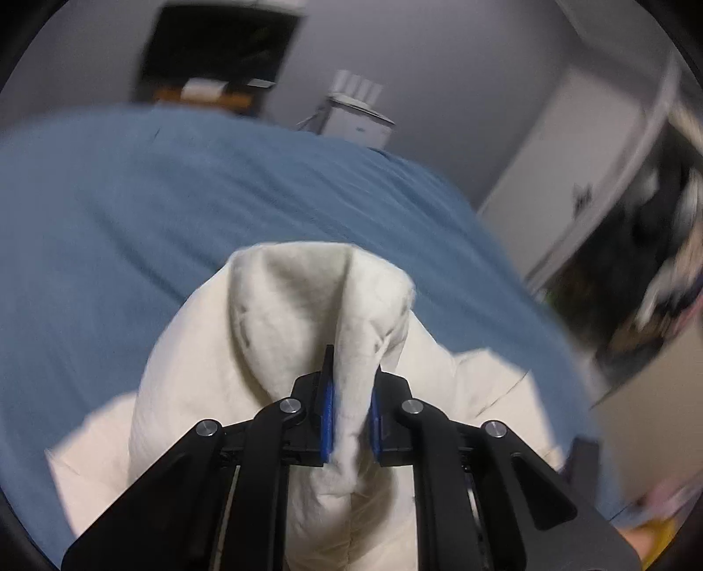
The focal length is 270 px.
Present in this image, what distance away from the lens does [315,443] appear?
6.5 centimetres

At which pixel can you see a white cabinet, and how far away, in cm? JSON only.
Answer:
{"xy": [570, 176], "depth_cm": 136.7}

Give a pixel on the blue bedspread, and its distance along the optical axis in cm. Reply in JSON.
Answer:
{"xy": [153, 210], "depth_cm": 24.9}

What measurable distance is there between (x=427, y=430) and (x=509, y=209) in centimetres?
235.1

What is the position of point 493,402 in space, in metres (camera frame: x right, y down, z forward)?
(0.160, 0.132, 0.256)

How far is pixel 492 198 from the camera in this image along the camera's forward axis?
2.069 m

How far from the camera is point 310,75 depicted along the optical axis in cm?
101.6

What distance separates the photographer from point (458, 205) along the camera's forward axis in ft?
2.061

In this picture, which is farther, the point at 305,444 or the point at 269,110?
the point at 269,110

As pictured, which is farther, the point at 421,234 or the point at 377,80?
the point at 377,80

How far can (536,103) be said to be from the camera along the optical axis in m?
1.399

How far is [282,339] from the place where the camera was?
127 mm

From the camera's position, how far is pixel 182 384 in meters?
0.132

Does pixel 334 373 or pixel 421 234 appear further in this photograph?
pixel 421 234

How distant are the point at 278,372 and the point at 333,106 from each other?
136.0 cm

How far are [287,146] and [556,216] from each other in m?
1.920

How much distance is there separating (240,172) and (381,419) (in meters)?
0.416

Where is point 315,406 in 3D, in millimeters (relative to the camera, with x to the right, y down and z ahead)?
(-11, 38, 80)

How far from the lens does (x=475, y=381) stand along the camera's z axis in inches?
10.63
